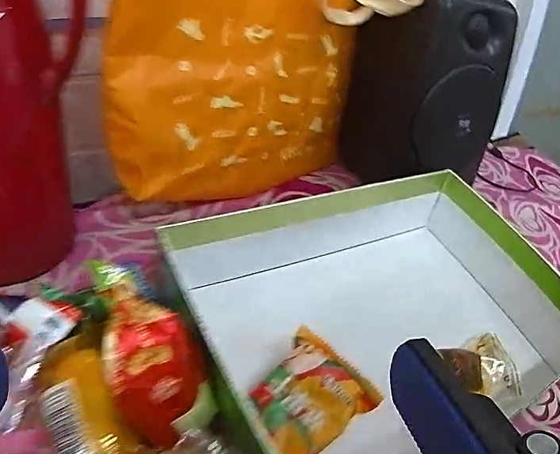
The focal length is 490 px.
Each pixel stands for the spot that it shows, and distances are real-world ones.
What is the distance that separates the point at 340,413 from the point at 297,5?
1.037 ft

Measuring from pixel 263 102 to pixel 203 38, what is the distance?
0.280ft

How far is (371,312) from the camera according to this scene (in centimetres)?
38.0

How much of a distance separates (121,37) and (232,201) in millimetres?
197

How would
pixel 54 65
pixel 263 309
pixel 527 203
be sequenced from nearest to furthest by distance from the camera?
pixel 54 65 < pixel 263 309 < pixel 527 203

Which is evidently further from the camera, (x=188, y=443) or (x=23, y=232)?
(x=23, y=232)

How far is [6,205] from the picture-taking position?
1.051ft

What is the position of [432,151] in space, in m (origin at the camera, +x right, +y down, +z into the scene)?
(0.143, -0.068, 0.433)

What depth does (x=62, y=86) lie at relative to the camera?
295mm

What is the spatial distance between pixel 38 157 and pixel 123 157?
0.066 metres

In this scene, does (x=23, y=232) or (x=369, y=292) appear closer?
(x=23, y=232)

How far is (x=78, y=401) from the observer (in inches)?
8.87

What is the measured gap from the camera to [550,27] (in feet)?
2.045

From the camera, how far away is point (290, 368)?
29.2 centimetres

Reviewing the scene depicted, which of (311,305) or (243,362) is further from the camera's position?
(311,305)

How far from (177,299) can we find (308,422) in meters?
0.110

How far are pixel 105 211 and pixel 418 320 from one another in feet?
0.949

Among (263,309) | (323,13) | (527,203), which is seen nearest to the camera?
(263,309)

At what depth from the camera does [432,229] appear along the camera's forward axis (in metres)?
0.472

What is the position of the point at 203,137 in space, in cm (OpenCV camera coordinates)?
(-6.1, -7.2, 38.5)

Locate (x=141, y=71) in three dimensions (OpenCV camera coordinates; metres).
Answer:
(-0.097, -0.112, 0.326)

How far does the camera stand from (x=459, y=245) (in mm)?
444

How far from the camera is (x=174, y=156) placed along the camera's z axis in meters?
0.371
